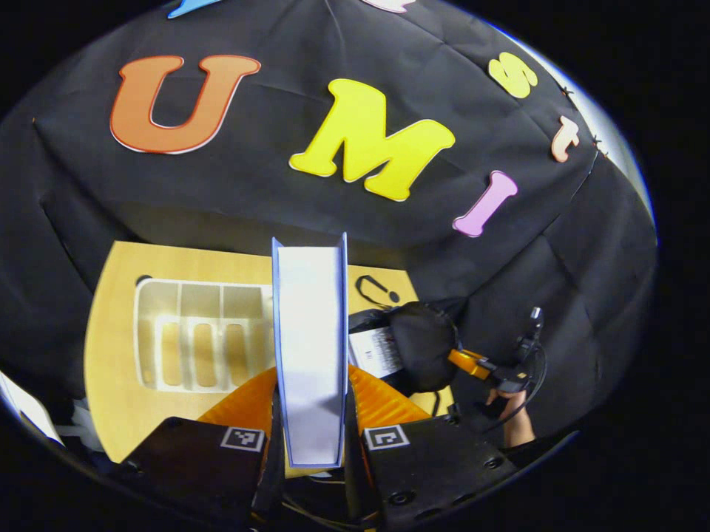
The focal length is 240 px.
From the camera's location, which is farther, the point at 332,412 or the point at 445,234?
the point at 445,234

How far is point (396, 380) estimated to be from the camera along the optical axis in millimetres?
590

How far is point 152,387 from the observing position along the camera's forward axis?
10.75 inches

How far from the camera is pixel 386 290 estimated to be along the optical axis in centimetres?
89.3

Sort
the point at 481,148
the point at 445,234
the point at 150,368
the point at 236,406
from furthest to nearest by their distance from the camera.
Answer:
the point at 445,234 > the point at 481,148 > the point at 150,368 > the point at 236,406

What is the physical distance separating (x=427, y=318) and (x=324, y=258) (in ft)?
1.639

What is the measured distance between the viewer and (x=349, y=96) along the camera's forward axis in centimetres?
37.5

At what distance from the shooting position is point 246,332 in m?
0.515

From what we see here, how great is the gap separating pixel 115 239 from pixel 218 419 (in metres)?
0.794

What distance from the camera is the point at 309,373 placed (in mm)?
113

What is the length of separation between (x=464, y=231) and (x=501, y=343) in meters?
0.766

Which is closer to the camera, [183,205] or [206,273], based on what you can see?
[183,205]

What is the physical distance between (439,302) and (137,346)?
3.442ft

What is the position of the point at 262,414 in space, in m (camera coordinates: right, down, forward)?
(-0.038, 0.076, 0.079)

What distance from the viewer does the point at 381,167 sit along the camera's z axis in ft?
1.802

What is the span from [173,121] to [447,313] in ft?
4.054

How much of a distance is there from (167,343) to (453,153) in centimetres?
92.8

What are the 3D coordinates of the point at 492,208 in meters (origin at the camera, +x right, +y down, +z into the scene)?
(0.495, -0.224, 0.702)

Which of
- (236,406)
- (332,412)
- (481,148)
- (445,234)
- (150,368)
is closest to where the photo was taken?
(236,406)

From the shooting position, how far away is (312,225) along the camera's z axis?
0.655 metres

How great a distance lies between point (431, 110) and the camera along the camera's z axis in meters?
0.439

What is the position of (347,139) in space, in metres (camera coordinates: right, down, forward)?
(-0.003, -0.329, 0.466)

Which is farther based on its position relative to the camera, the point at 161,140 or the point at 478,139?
the point at 478,139
